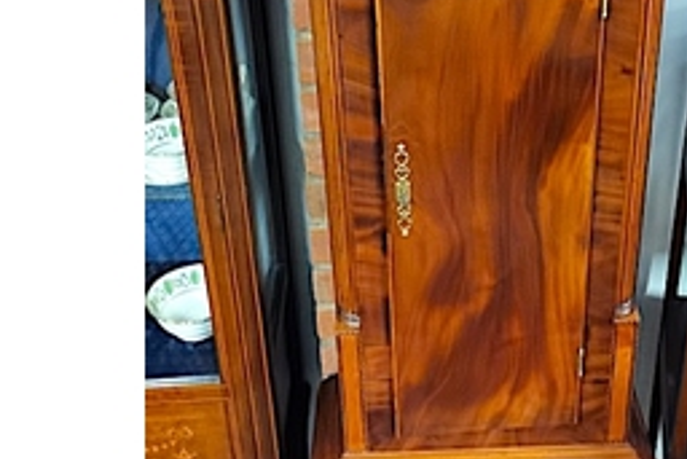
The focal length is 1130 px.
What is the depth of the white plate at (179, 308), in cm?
143.8
